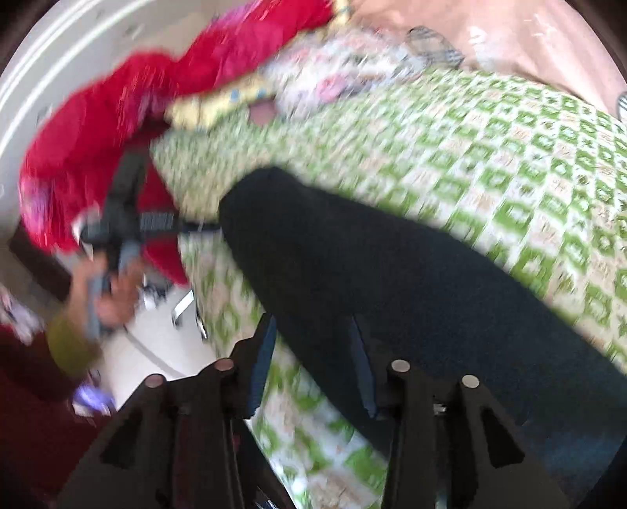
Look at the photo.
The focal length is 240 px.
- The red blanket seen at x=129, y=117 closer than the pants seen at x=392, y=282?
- no
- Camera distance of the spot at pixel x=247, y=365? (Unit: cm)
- 8.2 cm
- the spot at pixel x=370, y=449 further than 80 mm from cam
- yes
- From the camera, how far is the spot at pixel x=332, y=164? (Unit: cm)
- 35.9 cm
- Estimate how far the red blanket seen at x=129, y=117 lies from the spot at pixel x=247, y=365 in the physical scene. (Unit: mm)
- 638 mm
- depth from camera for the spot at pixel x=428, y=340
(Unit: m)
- 0.150 m
